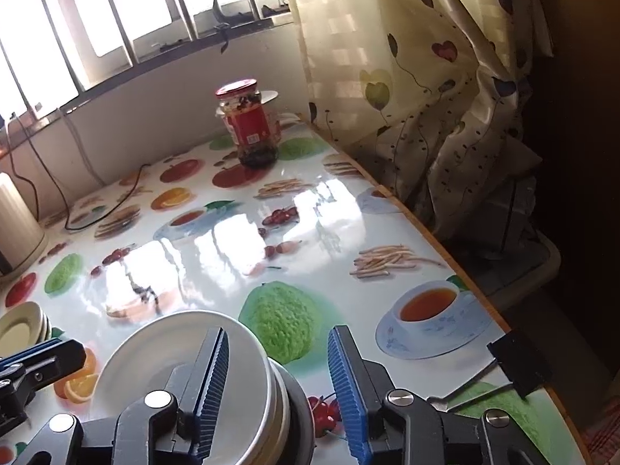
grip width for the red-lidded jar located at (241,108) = 2.4 inches.
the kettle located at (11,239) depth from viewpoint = 18.8 inches.
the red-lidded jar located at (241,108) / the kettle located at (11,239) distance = 19.2 inches.
